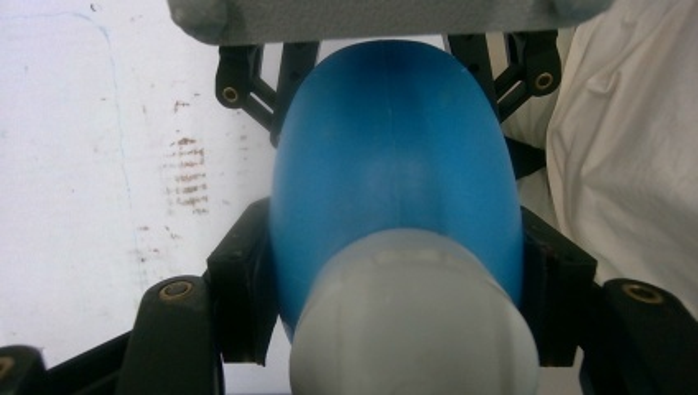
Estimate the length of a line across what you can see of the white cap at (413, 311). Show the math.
True size ≈ 3.4 cm
Edges: (303, 311), (517, 311)
Size in pixels = 517 - 303 = 214 px
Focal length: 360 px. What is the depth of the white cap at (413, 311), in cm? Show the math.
Distance from the camera = focal length * true size / size in pixels = 360 * 3.4 / 214 = 5.7 cm
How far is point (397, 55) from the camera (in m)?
0.082
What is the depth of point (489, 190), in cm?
7.7
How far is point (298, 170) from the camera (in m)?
0.078
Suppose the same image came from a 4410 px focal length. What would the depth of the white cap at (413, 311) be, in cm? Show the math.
Distance from the camera = focal length * true size / size in pixels = 4410 * 3.4 / 214 = 70.1 cm
